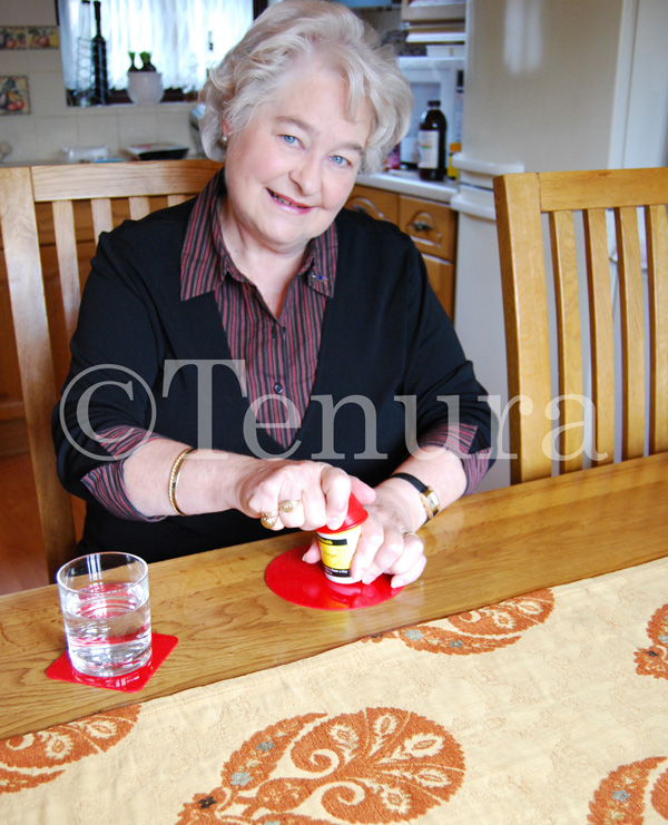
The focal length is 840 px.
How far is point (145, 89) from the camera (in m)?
3.70
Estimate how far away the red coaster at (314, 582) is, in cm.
83.0
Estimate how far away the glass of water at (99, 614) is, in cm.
70.5
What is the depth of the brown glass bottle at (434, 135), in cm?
280.1
